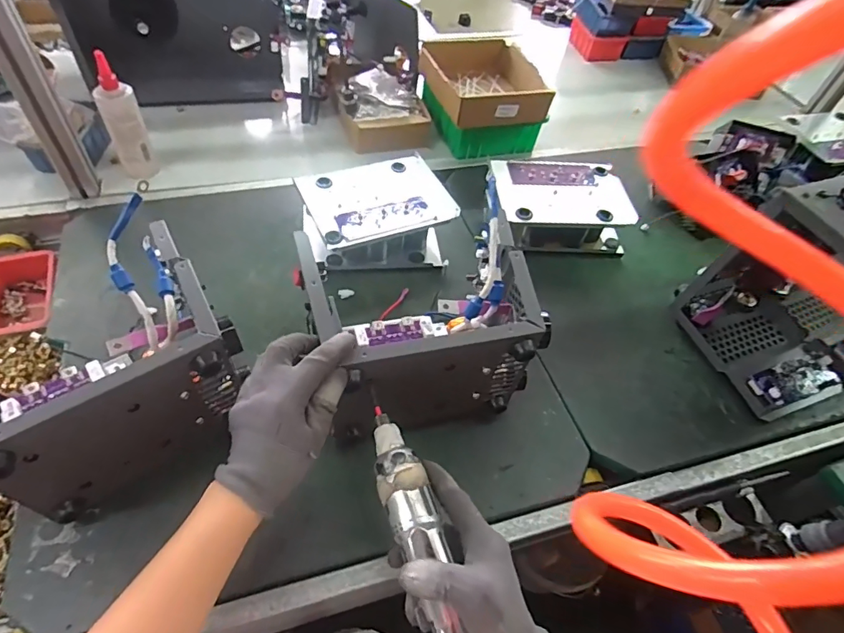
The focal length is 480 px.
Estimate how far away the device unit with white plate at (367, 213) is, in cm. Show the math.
Edge pixels: (302, 212), (460, 212)
Physical span: about 23.3 cm
Span in the image = 460 - 302 = 158 px
Distance from the camera = focal length * physical span / span in the image = 480 * 23.3 / 158 = 70.8 cm
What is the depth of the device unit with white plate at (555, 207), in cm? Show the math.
Edge pixels: (499, 205), (636, 211)
Physical span: about 21.4 cm
Span in the image = sqrt((636 - 499)^2 + (211 - 205)^2) = 137 px
Distance from the camera = focal length * physical span / span in the image = 480 * 21.4 / 137 = 75.0 cm
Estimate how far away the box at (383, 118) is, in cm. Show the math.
Edge pixels: (338, 118), (431, 119)
Physical span: about 17.4 cm
Span in the image = sqrt((431 - 338)^2 + (119 - 118)^2) = 93 px
Distance from the camera = focal length * physical span / span in the image = 480 * 17.4 / 93 = 89.8 cm
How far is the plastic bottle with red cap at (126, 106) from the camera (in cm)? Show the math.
Edge pixels: (94, 49), (148, 179)
Physical span: about 21.4 cm
Span in the image = sqrt((148 - 94)^2 + (179 - 49)^2) = 141 px
Distance from the camera = focal length * physical span / span in the image = 480 * 21.4 / 141 = 72.9 cm
